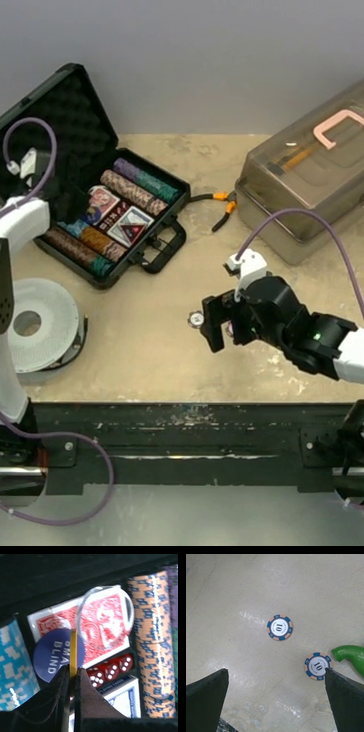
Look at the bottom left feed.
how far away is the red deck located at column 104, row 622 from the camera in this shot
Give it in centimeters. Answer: 19.2 cm
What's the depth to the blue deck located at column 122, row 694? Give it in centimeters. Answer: 22.7 cm
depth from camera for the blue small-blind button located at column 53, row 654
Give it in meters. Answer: 0.172 m
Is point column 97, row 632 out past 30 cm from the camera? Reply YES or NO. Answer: NO
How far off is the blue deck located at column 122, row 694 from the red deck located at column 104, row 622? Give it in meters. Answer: 0.084 m
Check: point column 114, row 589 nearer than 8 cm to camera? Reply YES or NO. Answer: NO
